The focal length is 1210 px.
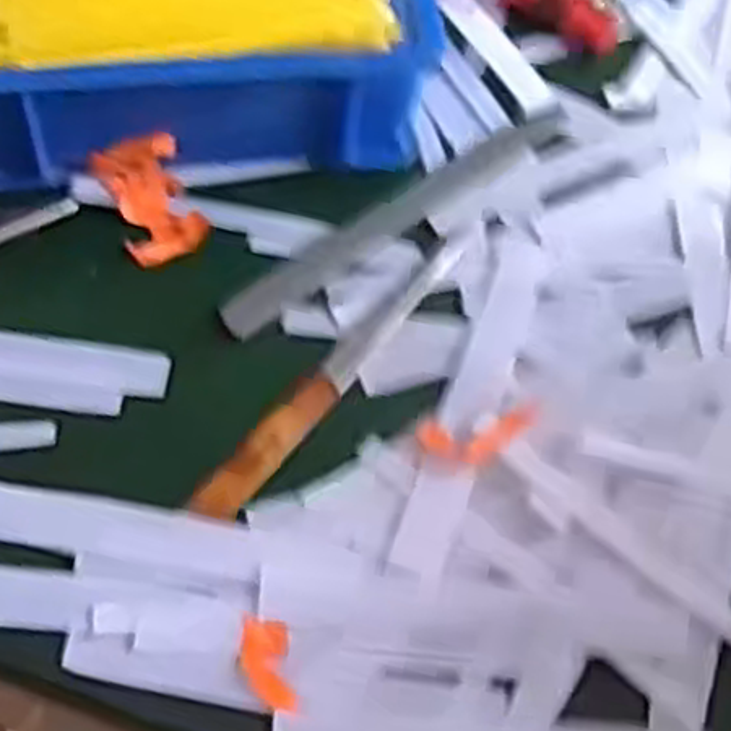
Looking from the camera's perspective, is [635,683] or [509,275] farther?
[509,275]

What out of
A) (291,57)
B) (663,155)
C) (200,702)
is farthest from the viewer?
(663,155)

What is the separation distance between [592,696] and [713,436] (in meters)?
0.08

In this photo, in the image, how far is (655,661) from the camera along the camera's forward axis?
12.59 inches

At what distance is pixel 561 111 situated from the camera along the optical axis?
403mm

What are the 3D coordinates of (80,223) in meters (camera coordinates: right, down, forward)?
(-0.088, -0.044, 0.368)

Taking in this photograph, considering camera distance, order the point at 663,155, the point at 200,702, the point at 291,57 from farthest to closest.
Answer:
the point at 663,155 → the point at 291,57 → the point at 200,702

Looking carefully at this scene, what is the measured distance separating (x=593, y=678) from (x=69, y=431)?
0.507ft

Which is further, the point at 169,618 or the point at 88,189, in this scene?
the point at 88,189

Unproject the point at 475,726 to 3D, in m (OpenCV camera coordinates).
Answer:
(0.027, 0.089, 0.310)

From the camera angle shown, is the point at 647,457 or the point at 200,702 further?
the point at 647,457

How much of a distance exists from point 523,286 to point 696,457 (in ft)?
0.23

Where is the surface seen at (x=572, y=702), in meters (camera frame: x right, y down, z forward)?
(0.052, 0.084, 0.314)

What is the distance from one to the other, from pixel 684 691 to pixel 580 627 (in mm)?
29

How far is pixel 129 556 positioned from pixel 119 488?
0.02 metres

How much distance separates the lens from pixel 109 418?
0.34 meters

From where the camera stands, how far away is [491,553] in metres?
0.33

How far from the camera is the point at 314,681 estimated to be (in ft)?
1.01

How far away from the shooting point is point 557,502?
33.6cm

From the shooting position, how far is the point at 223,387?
0.35 metres

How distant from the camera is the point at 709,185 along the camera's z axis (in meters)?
0.39

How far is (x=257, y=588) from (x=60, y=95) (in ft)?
0.49

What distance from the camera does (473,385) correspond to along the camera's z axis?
350 millimetres
